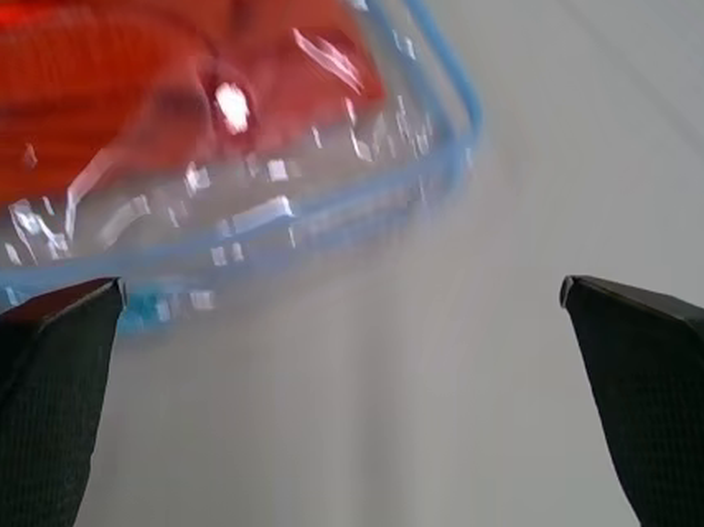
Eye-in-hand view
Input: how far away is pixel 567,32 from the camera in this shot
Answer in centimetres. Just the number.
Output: 25.6
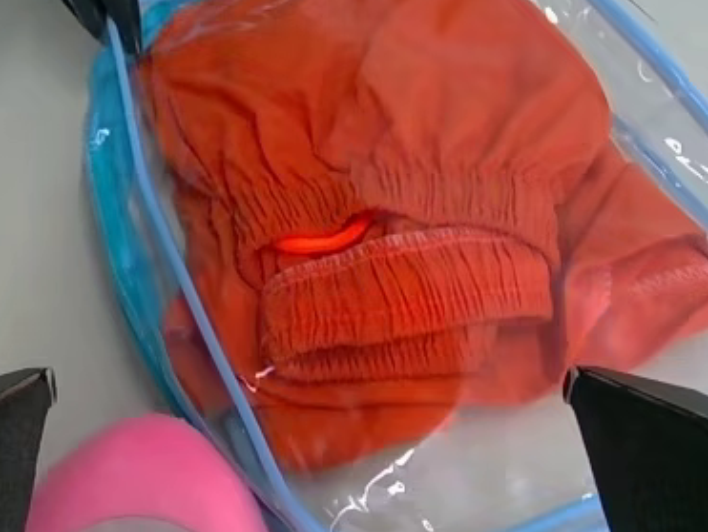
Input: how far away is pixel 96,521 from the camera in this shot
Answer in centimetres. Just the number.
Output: 14.4
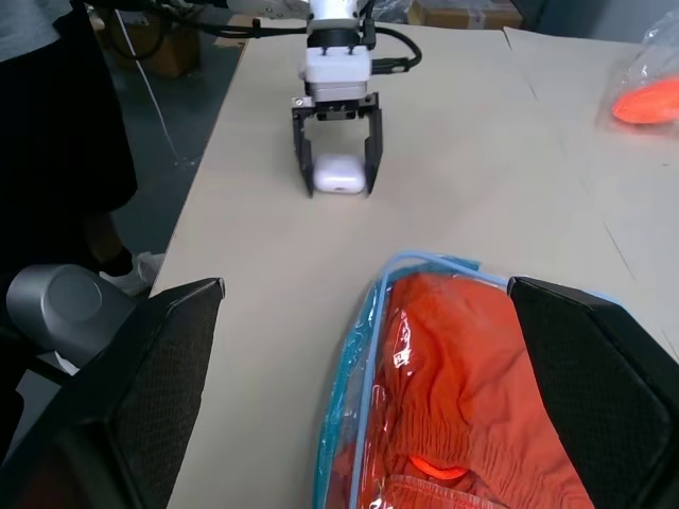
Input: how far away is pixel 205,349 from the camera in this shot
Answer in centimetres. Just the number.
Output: 9.0
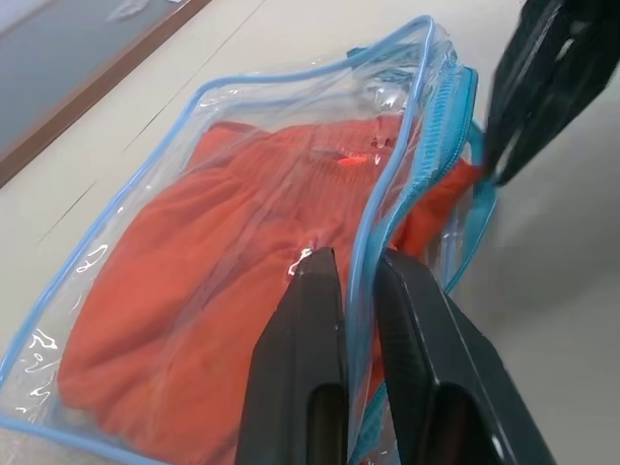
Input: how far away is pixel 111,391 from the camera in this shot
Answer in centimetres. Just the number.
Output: 13.8
